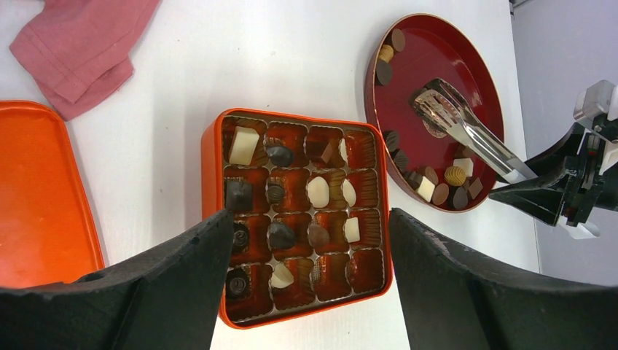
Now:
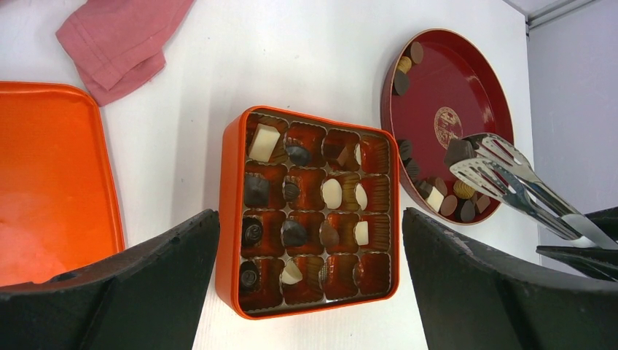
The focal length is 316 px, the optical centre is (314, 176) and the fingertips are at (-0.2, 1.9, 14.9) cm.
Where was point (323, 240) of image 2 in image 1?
[312, 240]
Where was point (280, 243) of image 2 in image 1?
[267, 247]
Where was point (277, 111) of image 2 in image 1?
[254, 112]
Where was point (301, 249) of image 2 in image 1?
[290, 252]
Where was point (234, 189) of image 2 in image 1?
[214, 196]
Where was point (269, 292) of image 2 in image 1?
[259, 298]
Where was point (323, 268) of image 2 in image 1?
[314, 269]
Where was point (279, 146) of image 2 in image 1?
[259, 148]
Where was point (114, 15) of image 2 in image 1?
[71, 23]
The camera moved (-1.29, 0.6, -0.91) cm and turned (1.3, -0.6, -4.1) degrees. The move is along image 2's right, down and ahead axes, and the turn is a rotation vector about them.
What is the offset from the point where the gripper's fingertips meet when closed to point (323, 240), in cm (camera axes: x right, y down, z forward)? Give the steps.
Match in image 1: (312, 240)
Lens distortion: small
Without the rotation = (312, 240) rotated by (-1.3, 0.6, 4.1) degrees = (310, 247)
Disparity in x = 310 − 323 = -13 px
Pixels from centre = 310 − 314 = -4 px
Depth = (focal length × move right − pixels from centre × move ahead) / disparity = (316 × (-1.29) − (-4) × (-0.91)) / (-13) = (-407.64 − 3.64) / (-13) = -411.28 / (-13) = 31.6 cm
Right of the camera = (x − centre x) × depth / focal length = (323 − 314) × 31.6 / 316 = 0.9 cm
Down from the camera = (y − centre y) × depth / focal length = (240 − 176) × 31.6 / 316 = 6.4 cm
From the fingertips = (right, down, depth) − fingertips = (0.9, 6.4, 31.6) − (-0.2, 1.9, 14.9) = (1.1, 4.5, 16.7) cm
If I closed now, would that point be between the fingertips? no
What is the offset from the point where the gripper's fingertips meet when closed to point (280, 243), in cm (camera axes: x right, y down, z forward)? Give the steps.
Match in image 1: (267, 247)
Lens distortion: small
Without the rotation = (267, 247) rotated by (-1.3, 0.6, 4.1) degrees = (265, 251)
Disparity in x = 265 − 280 = -15 px
Pixels from centre = 265 − 314 = -49 px
Depth = (focal length × move right − pixels from centre × move ahead) / disparity = (316 × (-1.29) − (-49) × (-0.91)) / (-15) = (-407.64 − 44.59) / (-15) = -452.23 / (-15) = 30.1 cm
Right of the camera = (x − centre x) × depth / focal length = (280 − 314) × 30.1 / 316 = -3.2 cm
Down from the camera = (y − centre y) × depth / focal length = (243 − 176) × 30.1 / 316 = 6.4 cm
From the fingertips = (right, down, depth) − fingertips = (-3.2, 6.4, 30.1) − (-0.2, 1.9, 14.9) = (-3.0, 4.5, 15.2) cm
If I closed now, would that point be between the fingertips? no
